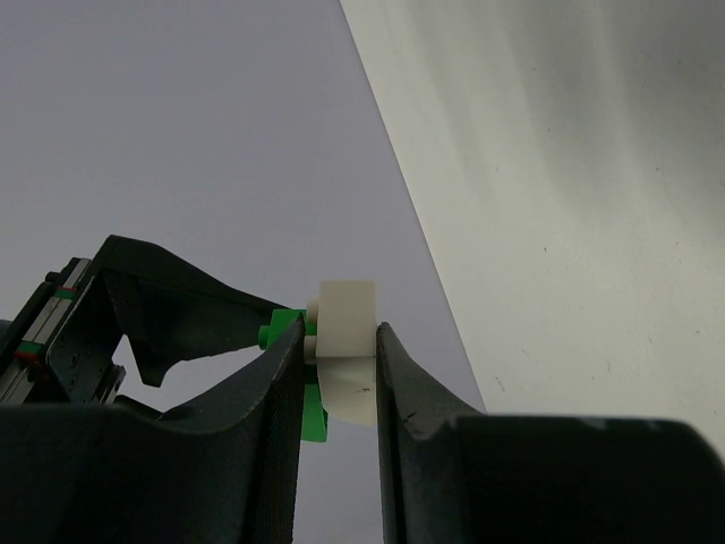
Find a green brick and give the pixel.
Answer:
[283, 321]

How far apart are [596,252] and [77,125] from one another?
65.6 centimetres

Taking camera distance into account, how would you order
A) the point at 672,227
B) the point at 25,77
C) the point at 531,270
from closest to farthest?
the point at 672,227, the point at 531,270, the point at 25,77

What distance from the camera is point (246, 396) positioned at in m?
0.084

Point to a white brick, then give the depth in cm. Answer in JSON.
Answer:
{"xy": [346, 346], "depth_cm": 13.8}

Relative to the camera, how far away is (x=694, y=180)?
0.142m

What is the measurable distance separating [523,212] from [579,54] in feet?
0.413

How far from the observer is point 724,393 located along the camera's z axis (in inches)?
6.63

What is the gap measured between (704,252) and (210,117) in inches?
23.77

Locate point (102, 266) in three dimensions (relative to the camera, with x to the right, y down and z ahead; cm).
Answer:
(-10.3, -0.3, 17.6)

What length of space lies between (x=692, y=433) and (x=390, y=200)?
0.648 metres

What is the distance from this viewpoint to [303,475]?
77.7 cm

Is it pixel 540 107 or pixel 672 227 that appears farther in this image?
pixel 540 107

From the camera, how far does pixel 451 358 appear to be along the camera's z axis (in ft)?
2.454

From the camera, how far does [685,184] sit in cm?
14.6

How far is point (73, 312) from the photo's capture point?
0.161 meters

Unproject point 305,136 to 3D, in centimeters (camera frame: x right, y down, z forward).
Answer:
(-7.9, -19.7, 63.2)

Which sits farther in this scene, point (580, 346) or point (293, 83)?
point (293, 83)

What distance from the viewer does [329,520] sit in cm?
80.7
